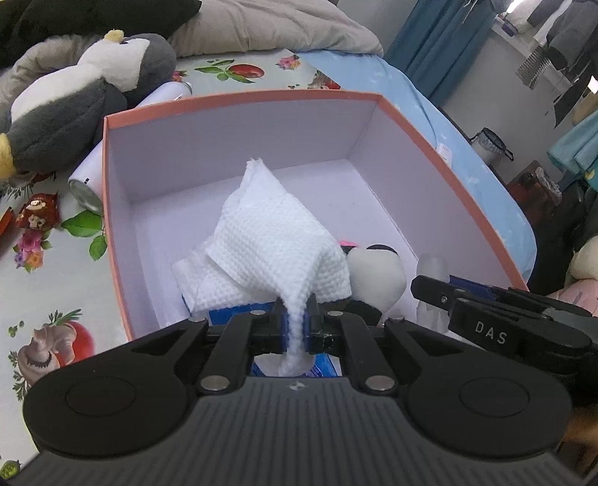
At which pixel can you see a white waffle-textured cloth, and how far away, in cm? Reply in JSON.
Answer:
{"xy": [269, 243], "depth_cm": 15.1}

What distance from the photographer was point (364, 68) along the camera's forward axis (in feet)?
2.042

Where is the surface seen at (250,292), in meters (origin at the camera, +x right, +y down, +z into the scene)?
(-0.026, 0.031, 0.150)

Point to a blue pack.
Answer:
(239, 312)

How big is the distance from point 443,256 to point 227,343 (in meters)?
0.284

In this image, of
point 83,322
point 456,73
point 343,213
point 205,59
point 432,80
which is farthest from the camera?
point 432,80

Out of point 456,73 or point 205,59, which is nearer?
point 205,59

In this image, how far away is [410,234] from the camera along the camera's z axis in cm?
32.9

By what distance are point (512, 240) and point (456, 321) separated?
457 mm

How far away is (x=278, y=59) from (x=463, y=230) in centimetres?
50.4

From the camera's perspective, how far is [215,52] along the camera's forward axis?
0.457 m

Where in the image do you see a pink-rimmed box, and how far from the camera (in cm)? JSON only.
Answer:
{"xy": [243, 99], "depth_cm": 23.3}

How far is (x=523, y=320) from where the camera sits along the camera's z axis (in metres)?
0.103

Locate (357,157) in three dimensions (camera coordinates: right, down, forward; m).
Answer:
(0.082, -0.108, 0.371)

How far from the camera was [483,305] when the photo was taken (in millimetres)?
129

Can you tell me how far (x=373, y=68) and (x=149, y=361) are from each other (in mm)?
796

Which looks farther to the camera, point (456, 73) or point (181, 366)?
point (456, 73)

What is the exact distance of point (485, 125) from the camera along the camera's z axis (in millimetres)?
1654

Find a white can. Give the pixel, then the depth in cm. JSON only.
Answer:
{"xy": [89, 175], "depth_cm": 21.2}

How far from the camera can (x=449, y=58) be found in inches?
60.43

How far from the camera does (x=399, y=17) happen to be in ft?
5.056
